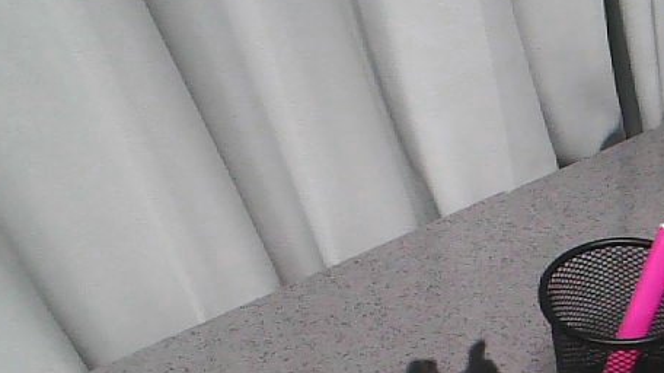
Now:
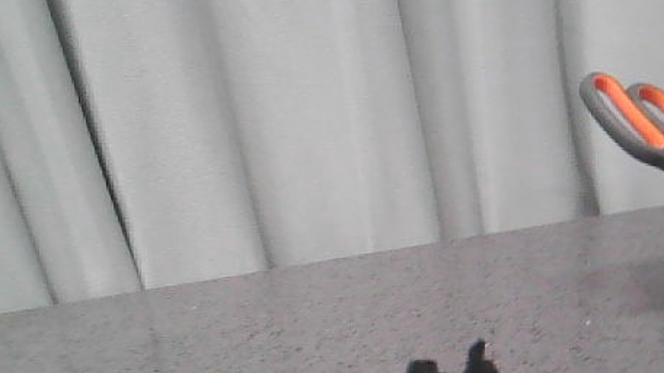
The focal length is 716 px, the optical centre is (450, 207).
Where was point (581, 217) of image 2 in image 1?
[422, 226]
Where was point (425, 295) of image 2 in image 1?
out of view
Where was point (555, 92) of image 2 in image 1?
[372, 106]
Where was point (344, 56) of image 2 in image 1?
[118, 129]
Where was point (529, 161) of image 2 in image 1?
[358, 183]
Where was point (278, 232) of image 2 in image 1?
[88, 315]
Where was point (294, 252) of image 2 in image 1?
[113, 330]
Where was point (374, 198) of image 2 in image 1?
[194, 265]
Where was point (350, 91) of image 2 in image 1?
[136, 164]
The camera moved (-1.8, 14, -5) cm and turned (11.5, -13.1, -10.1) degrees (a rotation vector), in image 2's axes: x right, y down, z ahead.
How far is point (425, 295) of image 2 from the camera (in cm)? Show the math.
In image 1: out of view, so can't triangulate
Depth ~ 54.4 cm
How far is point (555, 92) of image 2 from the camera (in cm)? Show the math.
In image 1: (372, 106)
Lens distortion: small
Without the rotation = (372, 106) rotated by (-11.5, 13.1, 10.1) degrees = (542, 253)
Parallax in y = 253 - 92 = 161 px
Pixels from centre = 253 - 207 = 46 px
Depth = (focal length * move down - pixels from centre * move ahead) / parallax = (716 * 14 - 46 * (-5)) / 161 = (10024 - (-230)) / 161 = 10254 / 161 = 63.7 cm
